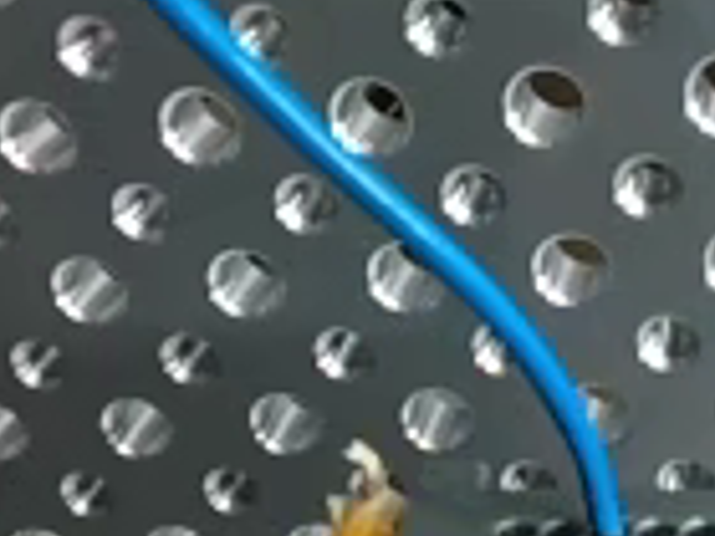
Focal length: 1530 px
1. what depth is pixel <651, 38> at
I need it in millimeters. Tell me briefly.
159 millimeters or so.
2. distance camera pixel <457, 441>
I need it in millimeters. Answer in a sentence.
It's about 192 millimeters away.
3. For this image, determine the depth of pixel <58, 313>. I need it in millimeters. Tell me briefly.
About 199 millimeters.
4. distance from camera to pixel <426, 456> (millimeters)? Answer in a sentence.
I'd estimate 193 millimeters.
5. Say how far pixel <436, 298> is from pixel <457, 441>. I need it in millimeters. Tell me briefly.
About 21 millimeters.
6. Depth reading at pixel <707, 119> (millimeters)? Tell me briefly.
Roughly 162 millimeters from the viewpoint.
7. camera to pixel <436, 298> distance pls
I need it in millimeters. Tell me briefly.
About 183 millimeters from the camera.
